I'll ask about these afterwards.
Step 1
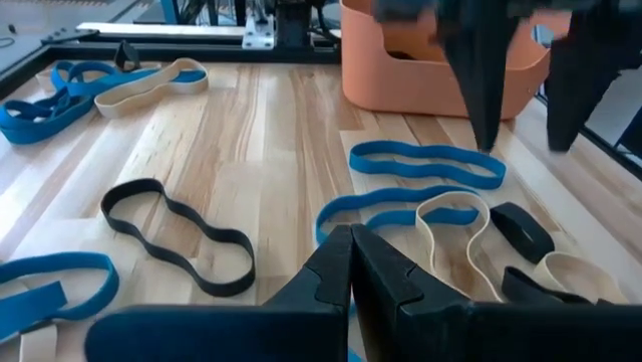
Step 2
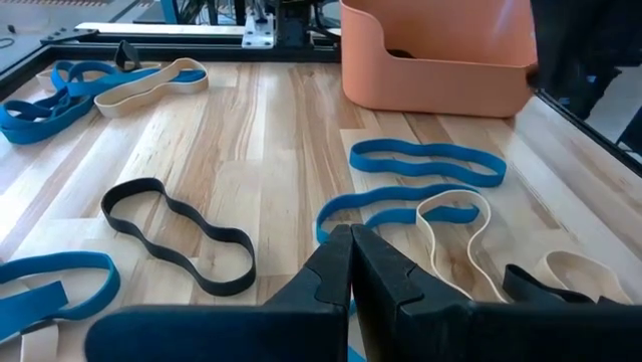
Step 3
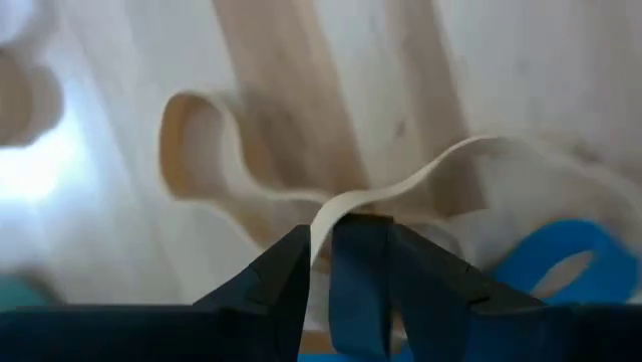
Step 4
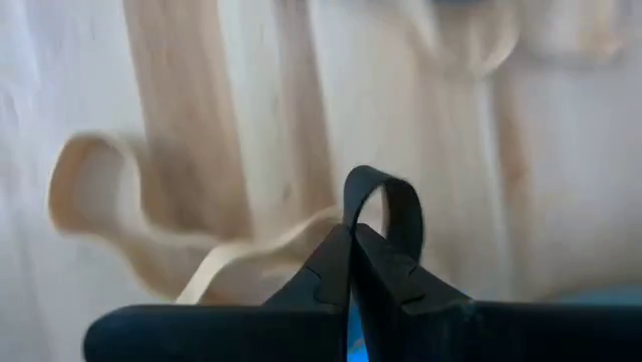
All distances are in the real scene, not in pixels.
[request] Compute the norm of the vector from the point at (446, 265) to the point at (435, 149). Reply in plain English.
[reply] The segment joining the point at (446, 265) and the point at (435, 149) has a length of 6.2cm.
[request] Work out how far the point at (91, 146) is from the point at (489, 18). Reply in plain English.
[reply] The actual distance between the point at (91, 146) and the point at (489, 18) is close to 21.1cm.
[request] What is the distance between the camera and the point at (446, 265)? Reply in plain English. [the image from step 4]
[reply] Relative to the camera, the point at (446, 265) sits at a depth of 17.3cm.
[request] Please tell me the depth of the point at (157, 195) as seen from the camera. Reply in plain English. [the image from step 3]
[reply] Along the camera's viewing axis, the point at (157, 195) is 16.1cm out.
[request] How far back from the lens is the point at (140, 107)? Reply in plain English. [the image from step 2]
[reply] The point at (140, 107) appears at a camera distance of 40.2cm.
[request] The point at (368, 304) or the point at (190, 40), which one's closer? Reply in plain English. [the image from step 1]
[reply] Checking the point at (190, 40) against the point at (368, 304), the one with less depth is the point at (368, 304).
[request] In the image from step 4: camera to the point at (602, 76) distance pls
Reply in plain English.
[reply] The photo places the point at (602, 76) at a depth of 17.4cm.
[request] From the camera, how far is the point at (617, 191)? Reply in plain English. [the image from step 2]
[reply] The distance between the lens and the point at (617, 191) is 32.6cm.
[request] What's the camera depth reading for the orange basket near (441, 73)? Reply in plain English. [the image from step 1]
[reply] Judging by eye, the orange basket near (441, 73) is 37.7cm from the camera.
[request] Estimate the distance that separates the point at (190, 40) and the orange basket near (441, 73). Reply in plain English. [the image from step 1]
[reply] In the real scene, the point at (190, 40) and the orange basket near (441, 73) are separated by 41.7cm, point to point.
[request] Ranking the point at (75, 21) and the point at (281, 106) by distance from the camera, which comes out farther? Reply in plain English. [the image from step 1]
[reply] Comparing how far the point at (75, 21) and the point at (281, 106) are from the camera, the farther is the point at (75, 21).
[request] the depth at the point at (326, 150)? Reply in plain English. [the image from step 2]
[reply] The estimated depth of the point at (326, 150) from the camera is 35.4cm.
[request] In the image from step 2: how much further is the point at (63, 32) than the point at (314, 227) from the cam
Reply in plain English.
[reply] Measured from the camera, the point at (63, 32) sits behind the point at (314, 227) by 25.2cm.
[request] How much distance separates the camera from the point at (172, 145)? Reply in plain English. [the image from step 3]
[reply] From the lens, the point at (172, 145) is about 15.1cm away.
